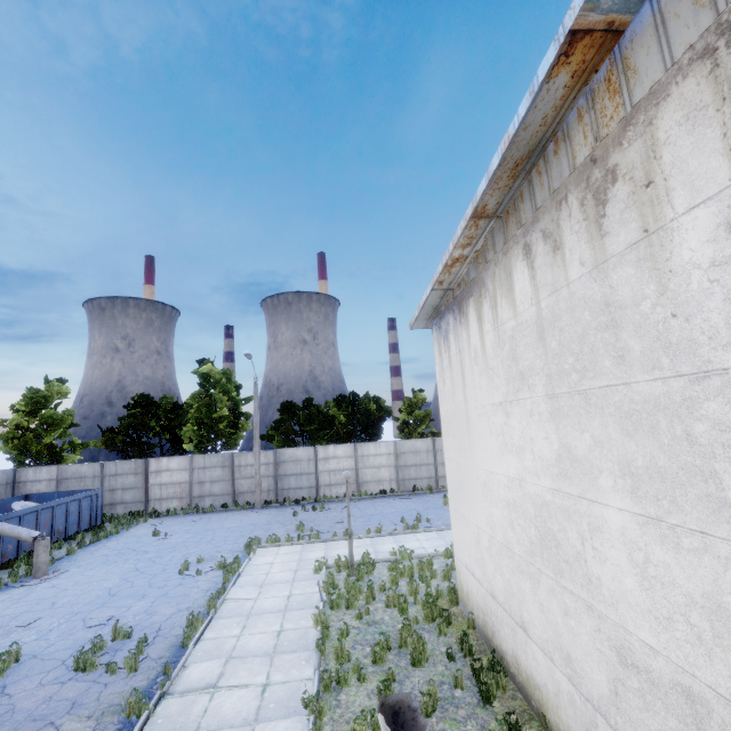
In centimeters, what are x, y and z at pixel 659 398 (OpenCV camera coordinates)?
(284, 31, 353)

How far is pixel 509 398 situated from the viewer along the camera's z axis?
21.4 feet

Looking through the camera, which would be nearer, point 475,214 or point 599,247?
point 599,247

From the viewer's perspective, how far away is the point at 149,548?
56.3 ft

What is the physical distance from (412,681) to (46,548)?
50.9ft

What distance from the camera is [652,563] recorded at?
3.71 meters

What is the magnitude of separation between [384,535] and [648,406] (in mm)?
15015

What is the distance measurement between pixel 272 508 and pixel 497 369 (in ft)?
70.0

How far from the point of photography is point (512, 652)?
696 centimetres

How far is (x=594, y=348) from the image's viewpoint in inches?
172

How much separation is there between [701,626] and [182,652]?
10.2 metres

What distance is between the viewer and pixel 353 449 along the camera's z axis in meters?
26.8

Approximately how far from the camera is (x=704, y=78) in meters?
2.96

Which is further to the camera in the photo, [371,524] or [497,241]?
[371,524]

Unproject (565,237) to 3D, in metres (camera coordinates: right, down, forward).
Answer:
(2.61, -1.68, 4.77)

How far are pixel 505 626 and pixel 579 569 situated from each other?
11.1 feet

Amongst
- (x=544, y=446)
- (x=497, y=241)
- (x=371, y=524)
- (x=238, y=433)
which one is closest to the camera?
(x=544, y=446)

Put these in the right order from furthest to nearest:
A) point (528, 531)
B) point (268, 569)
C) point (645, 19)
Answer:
point (268, 569) > point (528, 531) > point (645, 19)

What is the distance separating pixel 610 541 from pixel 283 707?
663cm

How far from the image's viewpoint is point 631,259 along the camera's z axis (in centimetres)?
377

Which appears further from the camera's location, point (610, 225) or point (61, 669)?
point (61, 669)

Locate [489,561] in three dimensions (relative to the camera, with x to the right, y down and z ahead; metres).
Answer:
(2.65, 4.18, 7.80)

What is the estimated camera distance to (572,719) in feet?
17.0
